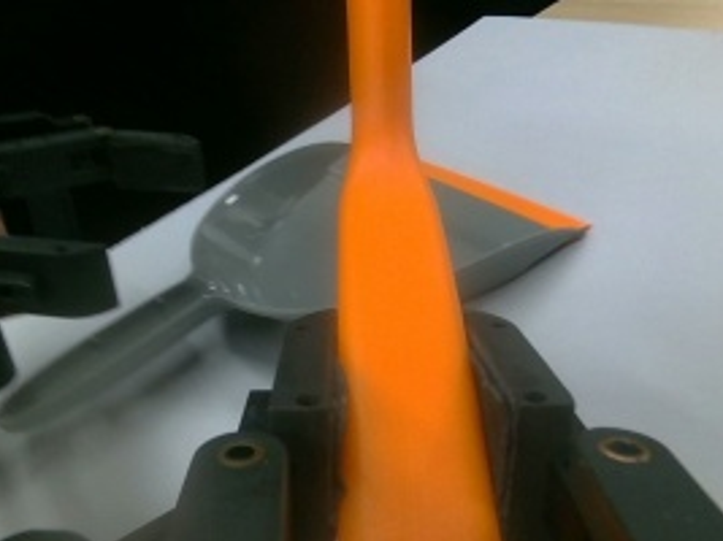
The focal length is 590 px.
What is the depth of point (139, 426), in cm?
26.9
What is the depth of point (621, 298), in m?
0.23
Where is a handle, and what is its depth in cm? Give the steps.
Location: (109, 355)
Endpoints: (0, 423), (207, 295)
Apparent size = sqrt((207 - 0)^2 + (423 - 295)^2) = 243 px
True size: about 10.0 cm
Distance from the camera = focal length * true size / apparent size = 590 * 10.0 / 243 = 24.3 cm
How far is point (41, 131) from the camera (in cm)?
23.8
